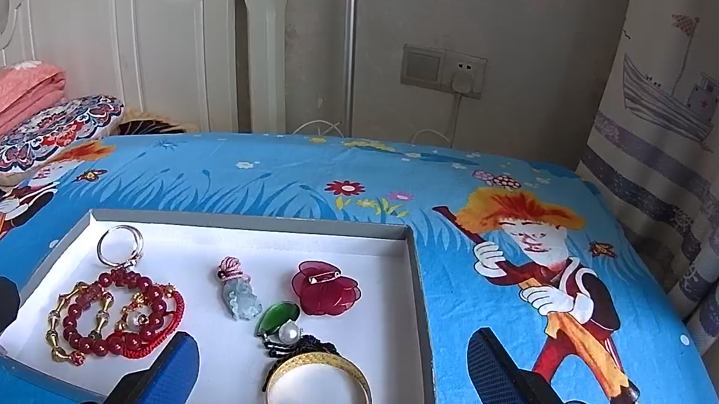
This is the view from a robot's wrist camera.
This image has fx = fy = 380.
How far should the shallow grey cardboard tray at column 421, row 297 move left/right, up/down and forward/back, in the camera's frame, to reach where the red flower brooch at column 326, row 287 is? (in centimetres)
Left 6.0 cm, up 0.5 cm and forward 1.1 cm
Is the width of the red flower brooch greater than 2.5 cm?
Yep
